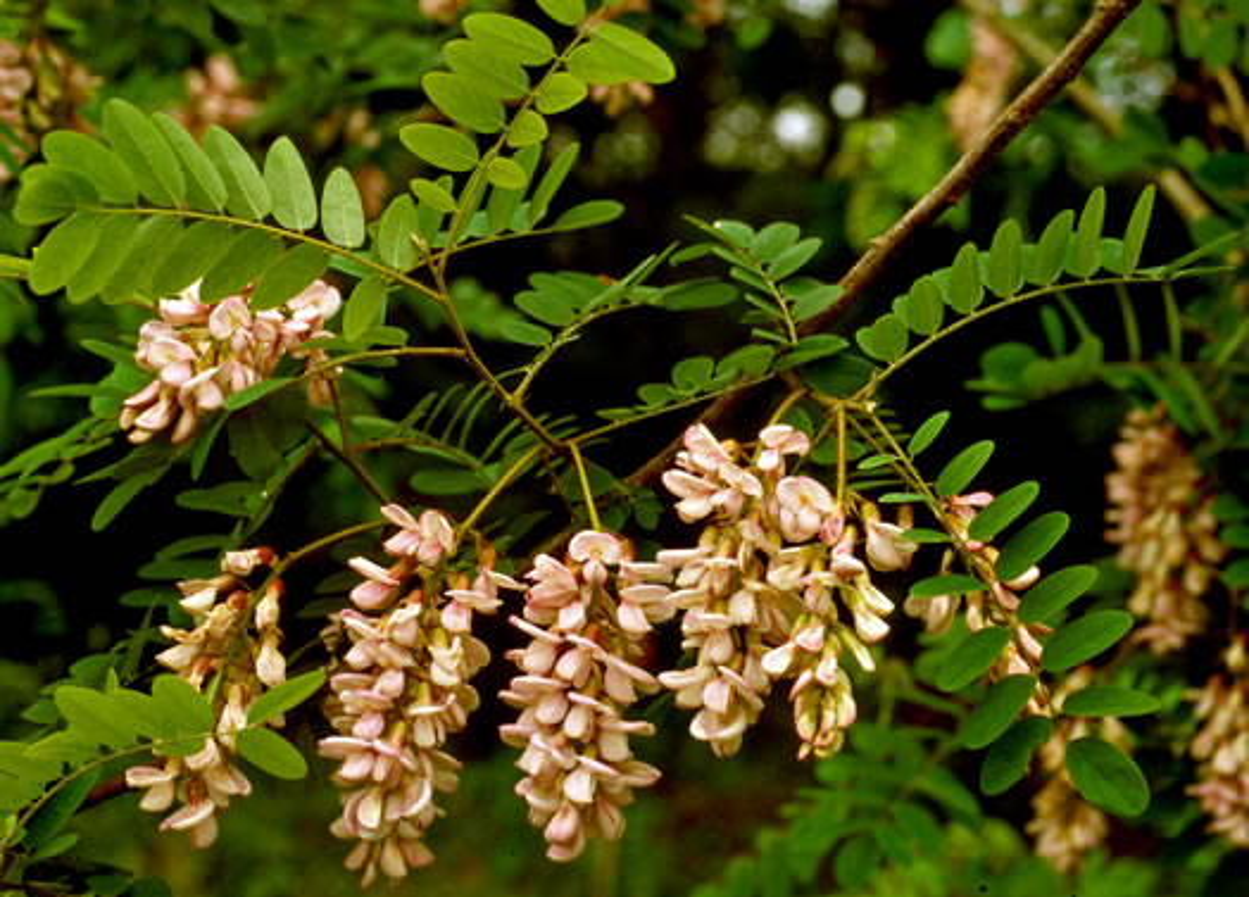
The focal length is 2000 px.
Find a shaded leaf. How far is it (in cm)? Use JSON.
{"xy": [619, 58], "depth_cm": 64.4}
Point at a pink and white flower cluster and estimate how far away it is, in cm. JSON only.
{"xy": [405, 691], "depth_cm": 61.7}
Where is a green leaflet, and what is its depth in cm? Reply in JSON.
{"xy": [146, 153], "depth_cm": 63.1}
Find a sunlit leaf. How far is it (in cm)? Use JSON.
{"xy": [1083, 638], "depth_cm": 64.0}
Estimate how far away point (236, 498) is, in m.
0.735
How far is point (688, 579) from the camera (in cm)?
60.7
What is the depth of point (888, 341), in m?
0.675
